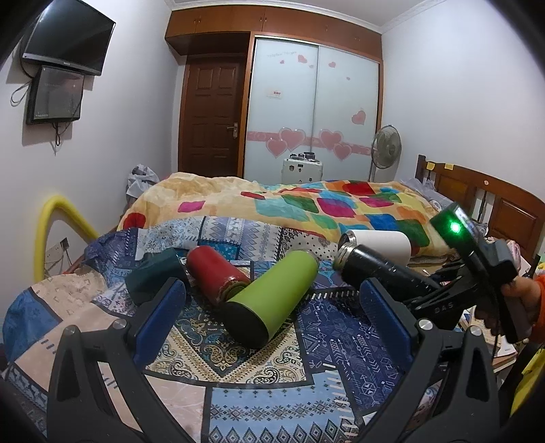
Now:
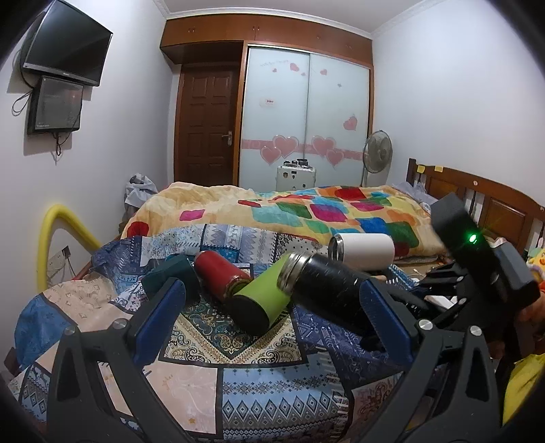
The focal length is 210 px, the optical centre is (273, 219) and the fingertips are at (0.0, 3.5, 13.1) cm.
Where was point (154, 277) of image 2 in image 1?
[137, 275]
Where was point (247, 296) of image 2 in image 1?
[241, 303]
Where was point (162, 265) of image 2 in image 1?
[153, 260]
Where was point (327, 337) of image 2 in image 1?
[337, 352]
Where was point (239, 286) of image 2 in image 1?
[236, 289]
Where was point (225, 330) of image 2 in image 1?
[217, 340]
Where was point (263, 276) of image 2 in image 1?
[265, 277]
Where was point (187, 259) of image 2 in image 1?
[176, 255]
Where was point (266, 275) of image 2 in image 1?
[269, 275]
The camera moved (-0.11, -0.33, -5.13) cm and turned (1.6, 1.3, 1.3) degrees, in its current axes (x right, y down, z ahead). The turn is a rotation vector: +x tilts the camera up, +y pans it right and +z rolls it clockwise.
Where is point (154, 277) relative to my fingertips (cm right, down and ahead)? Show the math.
In image 1: (137, 275)
Lens distortion: too large to triangulate
Depth ≈ 27.7 cm
Right of the camera ≈ -18.2 cm
Down from the camera ≈ 9.0 cm
Offset = (right, down, depth) − fingertips = (-18.2, 9.0, 27.7) − (0.0, 3.5, 13.1) = (-18.2, 5.5, 14.6) cm
Would the fingertips close on that exact spot? no
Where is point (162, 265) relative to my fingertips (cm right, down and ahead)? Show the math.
In image 1: (153, 260)
Lens distortion: too large to triangulate
Depth ≈ 29.9 cm
Right of the camera ≈ -17.7 cm
Down from the camera ≈ 7.4 cm
Offset = (right, down, depth) − fingertips = (-17.7, 7.4, 29.9) − (0.0, 3.5, 13.1) = (-17.7, 3.9, 16.8) cm
Would the fingertips close on that exact spot? no
